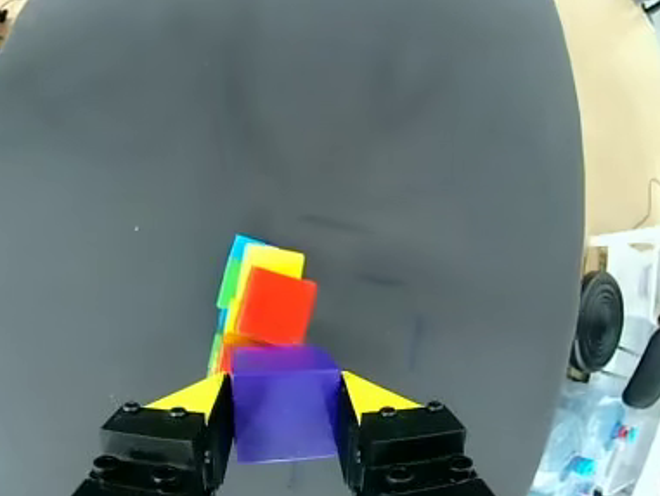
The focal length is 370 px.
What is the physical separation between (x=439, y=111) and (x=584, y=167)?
22.2 cm

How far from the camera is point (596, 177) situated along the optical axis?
55.08 inches

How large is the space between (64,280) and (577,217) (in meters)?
0.516

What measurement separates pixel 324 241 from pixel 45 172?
0.791 feet

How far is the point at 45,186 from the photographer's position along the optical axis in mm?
230

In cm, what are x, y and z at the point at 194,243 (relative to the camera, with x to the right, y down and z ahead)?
(-10.0, -0.3, 25.9)

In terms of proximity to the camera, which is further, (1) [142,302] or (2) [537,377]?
(2) [537,377]

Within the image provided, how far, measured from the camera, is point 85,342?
23.2 cm

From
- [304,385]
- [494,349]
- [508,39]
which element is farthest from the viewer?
[508,39]

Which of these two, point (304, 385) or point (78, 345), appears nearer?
point (304, 385)

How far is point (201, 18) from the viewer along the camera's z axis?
0.272 metres

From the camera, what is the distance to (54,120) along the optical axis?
23.4cm

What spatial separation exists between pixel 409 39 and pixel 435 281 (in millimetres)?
239

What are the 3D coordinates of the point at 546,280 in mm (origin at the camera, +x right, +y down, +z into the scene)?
(230, 34, 338)

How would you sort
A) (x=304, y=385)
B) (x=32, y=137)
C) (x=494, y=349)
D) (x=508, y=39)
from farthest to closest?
(x=508, y=39)
(x=494, y=349)
(x=32, y=137)
(x=304, y=385)

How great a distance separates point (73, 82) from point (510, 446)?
55.8 centimetres

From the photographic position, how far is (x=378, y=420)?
0.082 m

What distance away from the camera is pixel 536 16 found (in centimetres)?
38.0

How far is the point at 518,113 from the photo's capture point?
1.135ft

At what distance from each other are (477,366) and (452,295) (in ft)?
0.246

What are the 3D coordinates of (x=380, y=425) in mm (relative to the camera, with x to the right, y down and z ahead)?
(13, 42, 79)

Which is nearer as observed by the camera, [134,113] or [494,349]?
[134,113]

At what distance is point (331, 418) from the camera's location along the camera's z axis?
0.103 m
